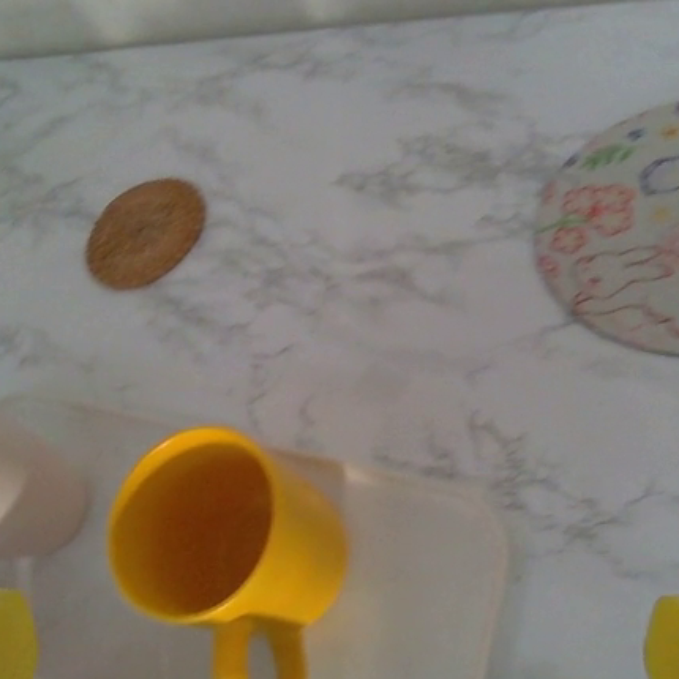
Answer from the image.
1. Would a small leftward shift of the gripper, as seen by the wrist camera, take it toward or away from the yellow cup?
toward
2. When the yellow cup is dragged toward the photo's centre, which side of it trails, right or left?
left
